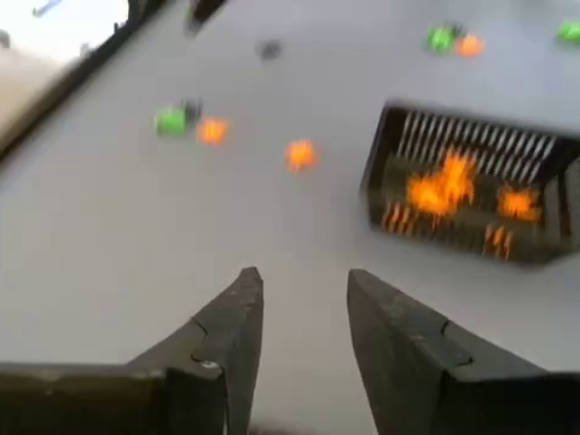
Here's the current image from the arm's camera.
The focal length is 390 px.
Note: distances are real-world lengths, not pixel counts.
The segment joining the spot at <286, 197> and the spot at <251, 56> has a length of 23.3 cm.
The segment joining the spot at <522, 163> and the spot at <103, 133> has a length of 40.3 cm.
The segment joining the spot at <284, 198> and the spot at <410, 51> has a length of 27.4 cm.
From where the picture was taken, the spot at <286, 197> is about 35.3 cm away.
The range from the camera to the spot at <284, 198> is 35.3 cm.
